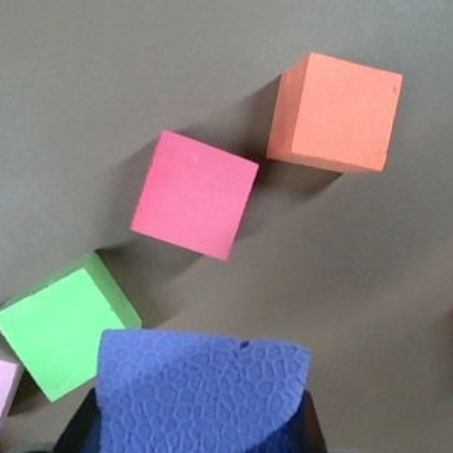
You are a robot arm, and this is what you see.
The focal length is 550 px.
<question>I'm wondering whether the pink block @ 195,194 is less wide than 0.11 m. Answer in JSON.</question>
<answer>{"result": true}</answer>
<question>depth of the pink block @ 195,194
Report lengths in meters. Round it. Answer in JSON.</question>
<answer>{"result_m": 0.32}</answer>
